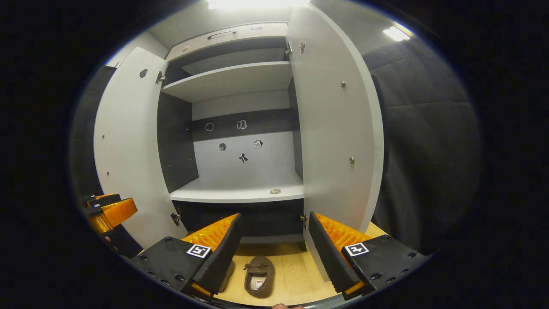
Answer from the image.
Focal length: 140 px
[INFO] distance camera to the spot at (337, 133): 161 mm
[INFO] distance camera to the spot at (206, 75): 339 mm
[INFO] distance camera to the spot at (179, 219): 362 mm
